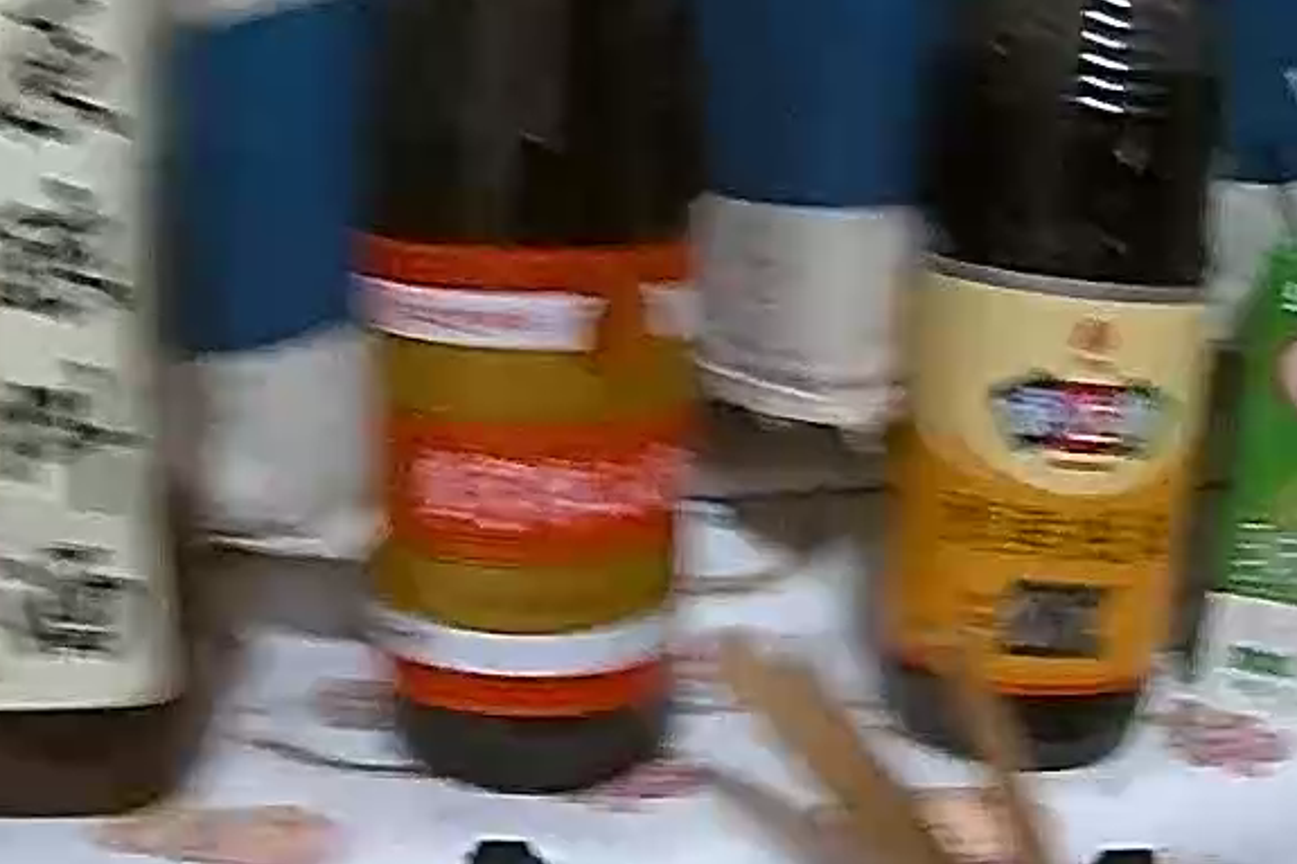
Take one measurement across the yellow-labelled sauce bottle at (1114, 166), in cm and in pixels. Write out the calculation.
Real size ≈ 5.7 cm
Edges: (926, 146), (1217, 177)
Size in the image = √((1217 − 926)² + (177 − 146)²) = 293 px
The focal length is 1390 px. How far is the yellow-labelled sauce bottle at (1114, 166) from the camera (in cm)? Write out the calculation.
Distance from the camera = focal length × real size ÷ size in the image = 1390 × 5.7 ÷ 293 = 27.0 cm
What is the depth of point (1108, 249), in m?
0.25
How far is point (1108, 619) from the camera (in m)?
0.27
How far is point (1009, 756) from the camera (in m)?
0.28
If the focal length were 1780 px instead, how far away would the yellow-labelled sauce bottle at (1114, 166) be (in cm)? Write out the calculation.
Distance from the camera = focal length × real size ÷ size in the image = 1780 × 5.7 ÷ 293 = 34.6 cm
